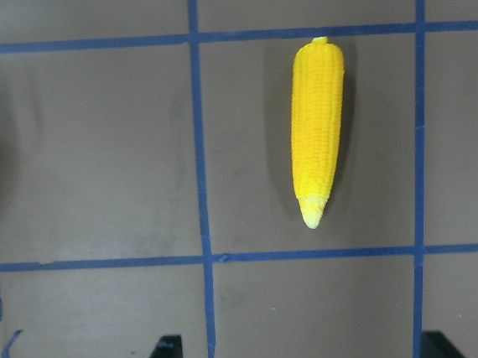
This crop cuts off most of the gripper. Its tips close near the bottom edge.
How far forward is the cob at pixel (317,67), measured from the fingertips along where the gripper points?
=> About 0.223m.
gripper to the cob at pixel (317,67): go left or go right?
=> Right.
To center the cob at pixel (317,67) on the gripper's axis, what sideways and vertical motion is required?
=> Right 0.030m, up 0.162m.
